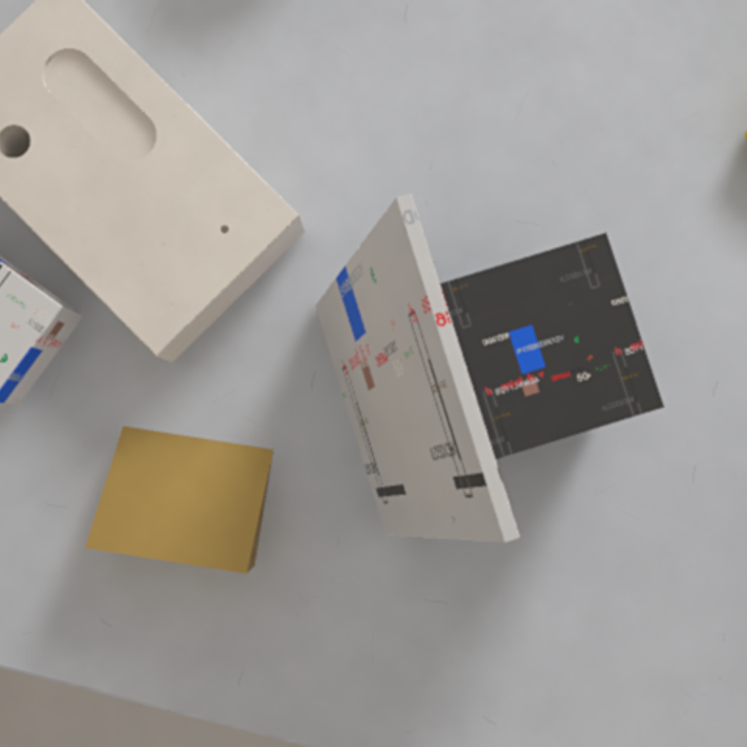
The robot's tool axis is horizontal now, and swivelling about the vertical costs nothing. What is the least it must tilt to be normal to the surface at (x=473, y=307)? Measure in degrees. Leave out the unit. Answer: 90
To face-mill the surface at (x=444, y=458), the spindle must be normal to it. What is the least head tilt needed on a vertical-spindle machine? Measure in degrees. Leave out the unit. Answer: 78
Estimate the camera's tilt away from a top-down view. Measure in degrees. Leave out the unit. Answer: 4
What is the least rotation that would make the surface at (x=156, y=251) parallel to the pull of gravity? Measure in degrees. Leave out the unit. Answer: 90
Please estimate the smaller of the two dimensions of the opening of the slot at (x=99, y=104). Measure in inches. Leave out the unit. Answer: 1
